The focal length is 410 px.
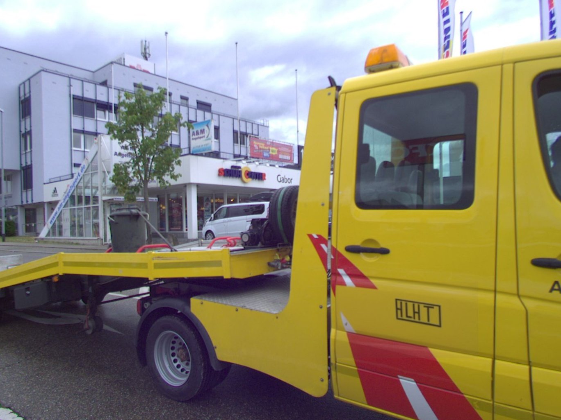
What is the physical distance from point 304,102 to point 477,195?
3.82 ft

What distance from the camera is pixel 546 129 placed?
1.99m

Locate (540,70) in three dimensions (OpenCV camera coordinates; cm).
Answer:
(118, -62, 205)

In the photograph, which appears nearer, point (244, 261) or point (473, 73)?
point (473, 73)

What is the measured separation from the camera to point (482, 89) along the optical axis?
85.2 inches

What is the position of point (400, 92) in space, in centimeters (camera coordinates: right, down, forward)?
(65, -63, 236)

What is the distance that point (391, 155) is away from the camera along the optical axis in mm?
2337

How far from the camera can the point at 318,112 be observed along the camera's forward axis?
8.64 ft

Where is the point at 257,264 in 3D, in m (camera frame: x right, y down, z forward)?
(-0.21, 0.47, 3.60)

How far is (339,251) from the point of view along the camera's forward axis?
2392mm

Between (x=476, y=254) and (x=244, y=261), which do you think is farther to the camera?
(x=244, y=261)

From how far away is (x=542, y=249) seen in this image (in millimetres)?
1966

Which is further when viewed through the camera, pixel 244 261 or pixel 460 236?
pixel 244 261

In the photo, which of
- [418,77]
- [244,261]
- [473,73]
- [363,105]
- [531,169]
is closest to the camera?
[531,169]

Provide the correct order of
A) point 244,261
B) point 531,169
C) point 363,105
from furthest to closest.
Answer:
point 244,261 → point 363,105 → point 531,169

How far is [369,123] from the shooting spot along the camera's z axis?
2.44 metres

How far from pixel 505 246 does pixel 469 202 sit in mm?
252

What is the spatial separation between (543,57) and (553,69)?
2.9 inches

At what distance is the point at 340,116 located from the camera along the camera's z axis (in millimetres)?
2541

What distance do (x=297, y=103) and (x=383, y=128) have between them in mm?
624

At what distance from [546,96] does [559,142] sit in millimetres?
221

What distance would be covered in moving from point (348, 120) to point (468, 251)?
982 millimetres

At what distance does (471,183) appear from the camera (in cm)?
214
